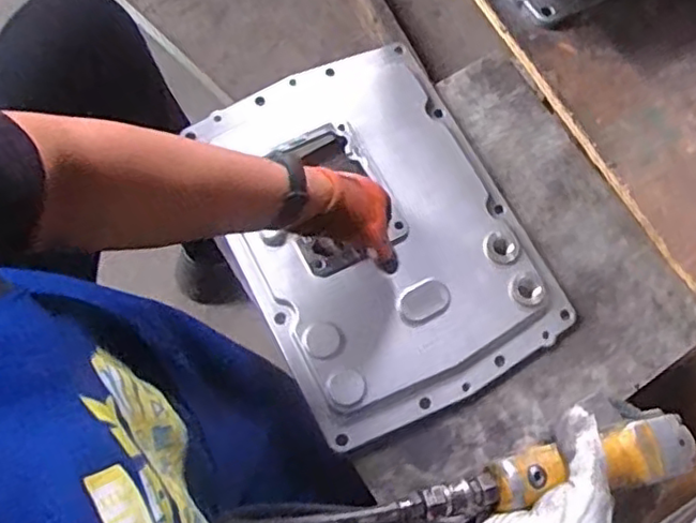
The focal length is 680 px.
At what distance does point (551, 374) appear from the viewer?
687mm

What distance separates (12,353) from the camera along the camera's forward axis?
313mm

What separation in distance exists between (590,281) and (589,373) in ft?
0.327

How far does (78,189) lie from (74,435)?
164mm

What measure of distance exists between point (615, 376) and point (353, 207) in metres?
0.341

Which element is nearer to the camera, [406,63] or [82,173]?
[82,173]

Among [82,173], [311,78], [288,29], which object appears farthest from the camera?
[288,29]

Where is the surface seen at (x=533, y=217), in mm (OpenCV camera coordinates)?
(208, -50, 739)

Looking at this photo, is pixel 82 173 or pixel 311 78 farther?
pixel 311 78

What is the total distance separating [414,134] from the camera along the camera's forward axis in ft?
2.448

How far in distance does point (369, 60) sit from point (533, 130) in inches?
8.22

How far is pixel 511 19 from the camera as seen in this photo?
655 millimetres

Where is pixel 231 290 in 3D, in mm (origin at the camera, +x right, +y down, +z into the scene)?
(-180, 45, 1075)

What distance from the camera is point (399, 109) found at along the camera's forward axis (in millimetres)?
758

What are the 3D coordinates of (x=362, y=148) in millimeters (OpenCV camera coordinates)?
(16, -123, 732)

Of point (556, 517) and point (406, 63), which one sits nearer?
point (556, 517)

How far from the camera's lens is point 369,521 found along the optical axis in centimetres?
44.7

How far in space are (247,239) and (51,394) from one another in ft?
1.251

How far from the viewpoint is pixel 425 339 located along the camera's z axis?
0.668 metres

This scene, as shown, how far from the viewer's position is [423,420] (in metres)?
0.667

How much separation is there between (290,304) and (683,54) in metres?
0.469

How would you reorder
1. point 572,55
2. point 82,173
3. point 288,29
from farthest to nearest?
point 288,29
point 572,55
point 82,173

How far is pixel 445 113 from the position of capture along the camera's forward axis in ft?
2.517
